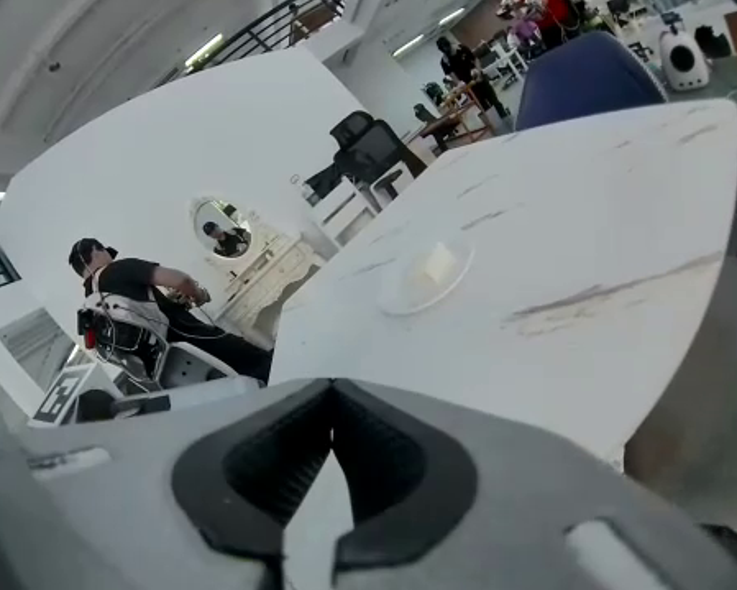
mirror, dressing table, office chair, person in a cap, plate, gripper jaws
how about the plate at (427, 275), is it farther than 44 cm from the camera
nope
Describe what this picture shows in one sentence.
A gripper with black jaws faces a white, marble-patterned table holding a plate with a pale block on it, while a person in a black cap sits to the left near a dressing table with an oval mirror.
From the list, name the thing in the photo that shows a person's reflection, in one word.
Mirror
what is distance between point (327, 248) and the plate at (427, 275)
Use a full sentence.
From point (327, 248) to the plate at (427, 275) it is 176.3 cm.
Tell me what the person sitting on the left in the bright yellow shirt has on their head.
The person sitting on the left is wearing a black shirt, not a bright yellow one, and has a dark cap on their head.
